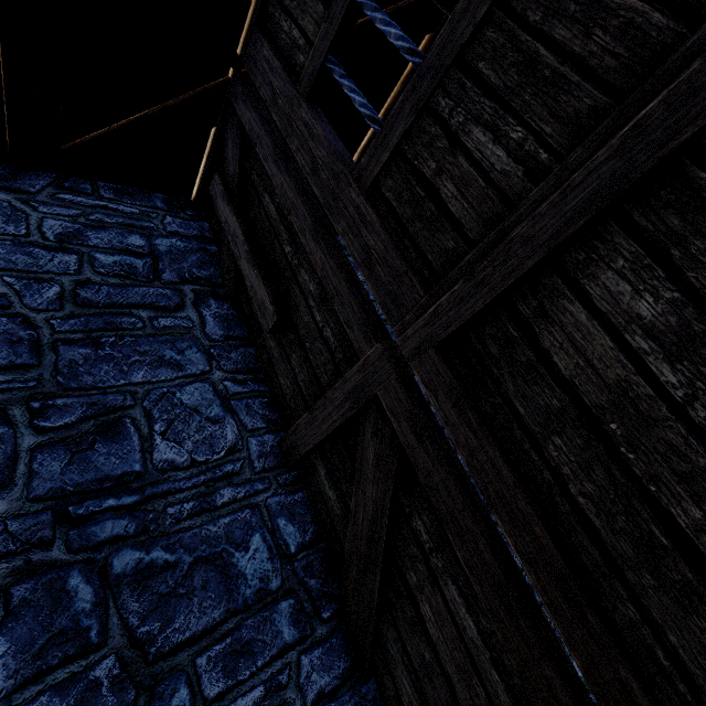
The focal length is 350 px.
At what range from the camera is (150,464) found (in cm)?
217

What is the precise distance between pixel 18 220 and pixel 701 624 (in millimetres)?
4238

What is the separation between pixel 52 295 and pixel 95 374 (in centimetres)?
68

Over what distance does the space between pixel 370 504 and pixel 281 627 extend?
2.96 feet

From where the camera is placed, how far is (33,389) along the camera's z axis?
2.06m

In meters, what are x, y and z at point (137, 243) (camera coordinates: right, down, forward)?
(-1.88, -0.96, 3.07)

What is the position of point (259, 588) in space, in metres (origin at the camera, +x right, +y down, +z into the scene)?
(-0.56, 1.41, 2.12)

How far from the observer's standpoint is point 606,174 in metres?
1.12

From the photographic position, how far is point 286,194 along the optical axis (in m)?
2.45

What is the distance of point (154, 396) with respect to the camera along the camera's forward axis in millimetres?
2418

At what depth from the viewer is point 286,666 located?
1978mm

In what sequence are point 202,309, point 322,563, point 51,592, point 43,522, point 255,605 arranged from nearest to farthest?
point 51,592 → point 43,522 → point 255,605 → point 322,563 → point 202,309

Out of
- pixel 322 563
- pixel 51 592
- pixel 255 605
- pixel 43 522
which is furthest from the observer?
pixel 322 563

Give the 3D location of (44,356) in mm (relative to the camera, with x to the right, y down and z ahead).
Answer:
(-1909, 24, 2186)

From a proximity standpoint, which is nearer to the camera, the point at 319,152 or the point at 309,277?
the point at 319,152

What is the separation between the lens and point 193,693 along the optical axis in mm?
1721

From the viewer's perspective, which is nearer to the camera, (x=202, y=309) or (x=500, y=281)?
(x=500, y=281)

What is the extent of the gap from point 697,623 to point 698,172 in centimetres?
136

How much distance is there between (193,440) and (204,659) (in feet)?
3.87

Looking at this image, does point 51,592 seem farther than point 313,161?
No

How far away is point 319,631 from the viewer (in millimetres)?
2164

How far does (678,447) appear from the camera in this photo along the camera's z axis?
3.58 feet

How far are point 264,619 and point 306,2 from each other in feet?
12.5
